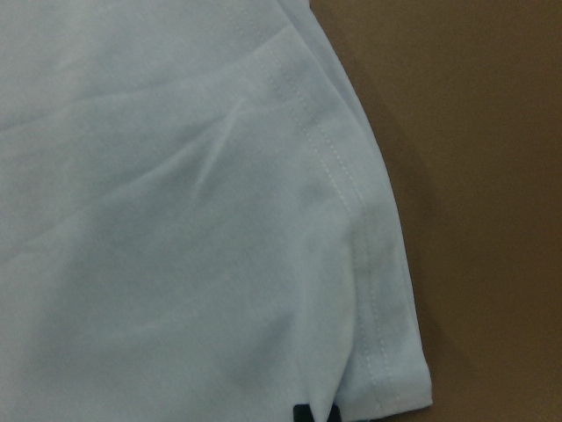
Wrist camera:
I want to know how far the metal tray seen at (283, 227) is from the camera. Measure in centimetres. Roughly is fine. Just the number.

No metal tray in this image

Give a pixel on the stitched hem, and its distance along the optical axis in centimetres.

(351, 203), 17 centimeters

